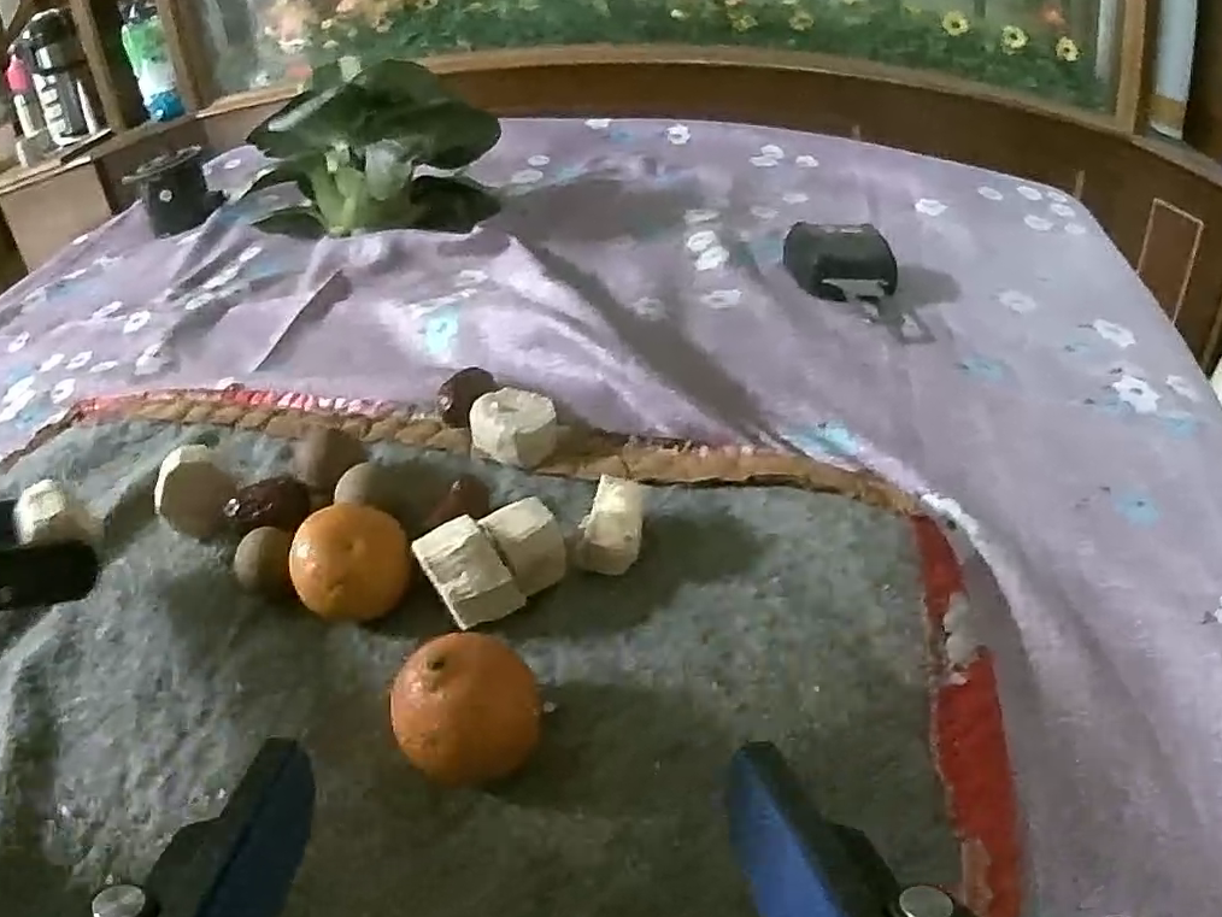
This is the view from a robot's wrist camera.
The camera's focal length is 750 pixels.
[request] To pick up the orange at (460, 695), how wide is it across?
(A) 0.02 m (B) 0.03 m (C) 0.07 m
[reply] B
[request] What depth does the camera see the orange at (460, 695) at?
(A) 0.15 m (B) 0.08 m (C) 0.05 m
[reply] A
